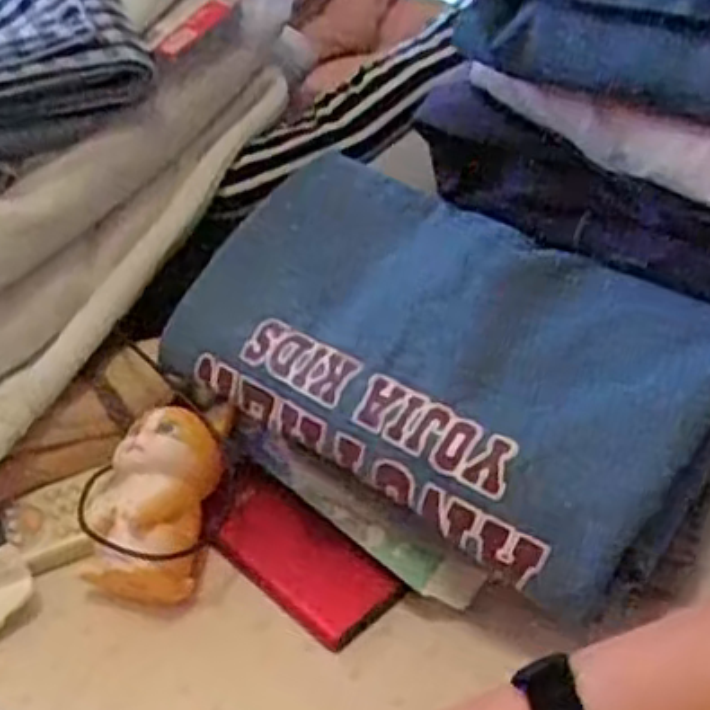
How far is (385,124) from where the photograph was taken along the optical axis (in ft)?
2.38

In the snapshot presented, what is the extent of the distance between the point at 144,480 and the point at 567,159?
292 mm

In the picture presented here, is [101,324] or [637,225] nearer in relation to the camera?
[637,225]

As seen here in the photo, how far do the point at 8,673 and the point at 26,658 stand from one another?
1.2 cm

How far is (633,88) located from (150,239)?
327 mm

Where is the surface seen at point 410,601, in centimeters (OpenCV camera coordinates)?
(3.0, 13.5, 57.4)

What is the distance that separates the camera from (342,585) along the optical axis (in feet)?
1.92

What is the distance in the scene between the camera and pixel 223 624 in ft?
1.93

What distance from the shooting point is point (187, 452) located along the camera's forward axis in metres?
0.60

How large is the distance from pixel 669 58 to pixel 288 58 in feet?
1.38

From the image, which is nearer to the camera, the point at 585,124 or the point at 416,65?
the point at 585,124

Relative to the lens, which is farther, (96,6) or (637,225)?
(96,6)

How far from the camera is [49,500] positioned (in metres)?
0.64

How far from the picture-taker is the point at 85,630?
1.923 feet

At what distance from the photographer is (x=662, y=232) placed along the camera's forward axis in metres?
0.58

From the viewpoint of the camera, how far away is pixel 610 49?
0.55m

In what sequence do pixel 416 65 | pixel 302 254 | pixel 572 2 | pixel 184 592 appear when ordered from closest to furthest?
pixel 572 2 → pixel 184 592 → pixel 302 254 → pixel 416 65

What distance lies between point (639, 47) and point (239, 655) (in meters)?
0.37

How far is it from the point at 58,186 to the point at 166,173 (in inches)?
3.17

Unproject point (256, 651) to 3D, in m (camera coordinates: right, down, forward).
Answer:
(-0.055, 0.164, 0.575)

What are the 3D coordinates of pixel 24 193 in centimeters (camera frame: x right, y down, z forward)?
(-20.5, -10.0, 65.6)

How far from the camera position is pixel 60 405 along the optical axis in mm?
650

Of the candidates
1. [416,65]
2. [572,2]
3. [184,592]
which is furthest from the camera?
[416,65]
